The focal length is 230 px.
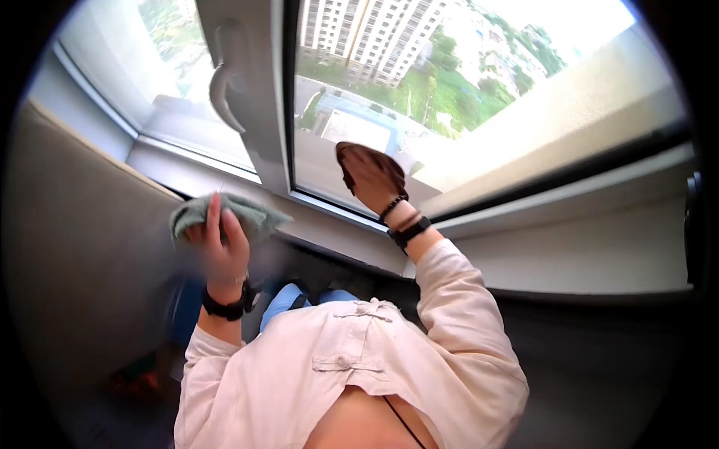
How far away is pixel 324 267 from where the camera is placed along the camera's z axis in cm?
119.5

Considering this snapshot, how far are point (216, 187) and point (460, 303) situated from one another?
0.837 meters

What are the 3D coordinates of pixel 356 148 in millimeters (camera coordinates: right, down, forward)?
(6, -141, 369)

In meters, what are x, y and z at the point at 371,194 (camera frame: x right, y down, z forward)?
(0.034, -0.069, 0.412)

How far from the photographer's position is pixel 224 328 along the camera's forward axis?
283 mm

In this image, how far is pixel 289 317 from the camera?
0.890ft

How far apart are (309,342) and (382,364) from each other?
0.082m

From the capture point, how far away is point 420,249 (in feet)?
1.268

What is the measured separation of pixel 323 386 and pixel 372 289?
3.566ft

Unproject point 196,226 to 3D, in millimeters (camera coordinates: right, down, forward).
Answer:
(-178, -7, 217)

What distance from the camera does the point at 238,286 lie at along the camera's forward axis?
0.937ft

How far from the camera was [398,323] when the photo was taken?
0.880 ft

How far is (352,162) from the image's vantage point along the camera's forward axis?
0.392 m

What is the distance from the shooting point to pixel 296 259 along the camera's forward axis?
3.873ft

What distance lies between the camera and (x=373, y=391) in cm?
17.3
